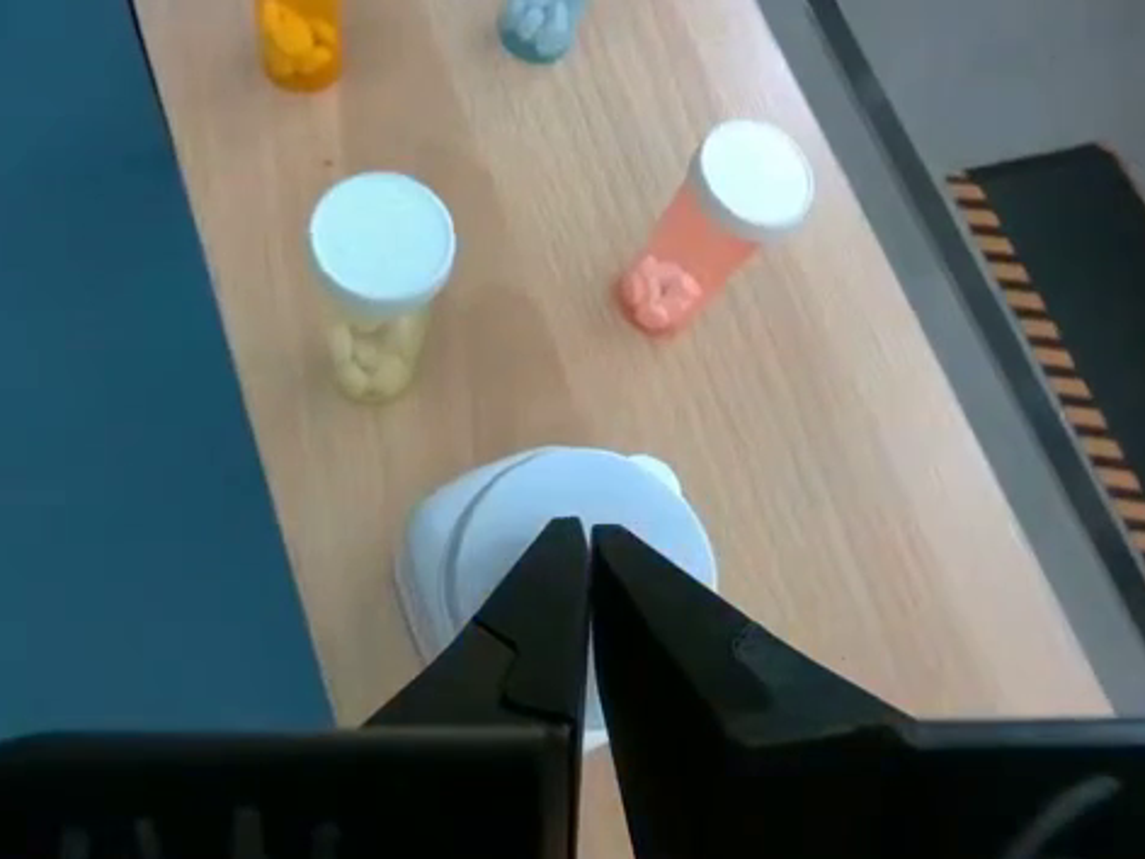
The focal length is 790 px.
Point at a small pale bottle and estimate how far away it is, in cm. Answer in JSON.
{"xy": [382, 231], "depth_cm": 14.0}
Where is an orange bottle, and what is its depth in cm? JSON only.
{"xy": [306, 40], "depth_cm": 20.6}
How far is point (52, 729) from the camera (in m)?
0.286
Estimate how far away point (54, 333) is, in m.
0.329
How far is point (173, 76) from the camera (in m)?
0.211
